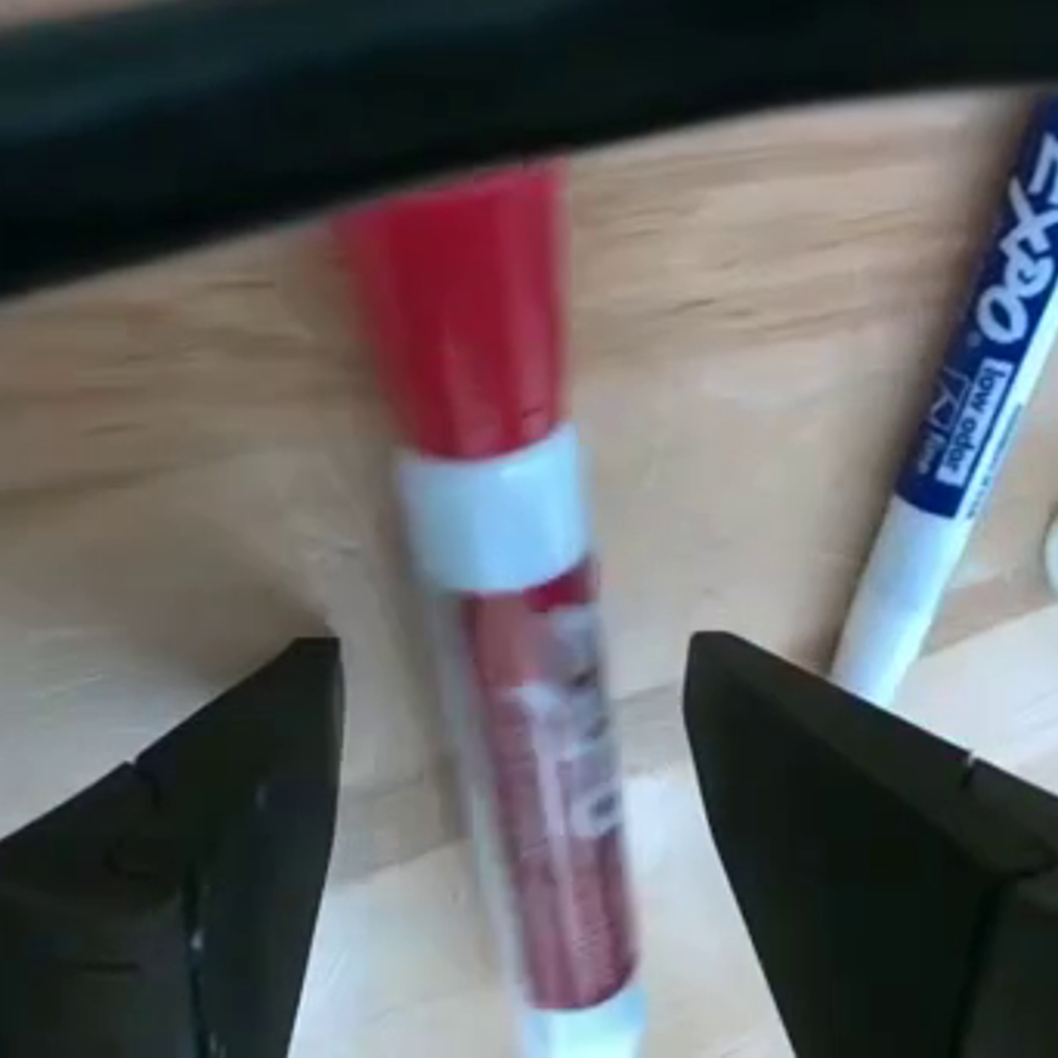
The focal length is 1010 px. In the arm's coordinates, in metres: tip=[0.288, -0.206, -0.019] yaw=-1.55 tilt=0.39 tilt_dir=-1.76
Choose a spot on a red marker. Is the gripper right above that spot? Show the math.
Red marker: pixel (499, 688)
Going straight down, the gripper lands at: (523, 684)
Gap right in the picture ≈ -0.010 m
Gap up in the picture ≈ 0.010 m
Picture right, in the arm's axes = (cos(yaw), sin(yaw)) = (cos(-1.55), sin(-1.55)) = (0.021, -1.000)
Picture up, in the arm's axes = (-sin(yaw), cos(yaw)) = (1.000, 0.021)
Move = gap right × picture right + gap up × picture up = -0.010 × (0.021, -1.000) + 0.010 × (1.000, 0.021) = (0.010, 0.010) m
Goal = tip + move = (0.288, -0.206) + (0.010, 0.010) = (0.298, -0.196) m
Length of the move = √(0.010² + 0.010²) = 0.014 m
Lined up (within 0.02 m)? 0.014 < 0.02, so yes
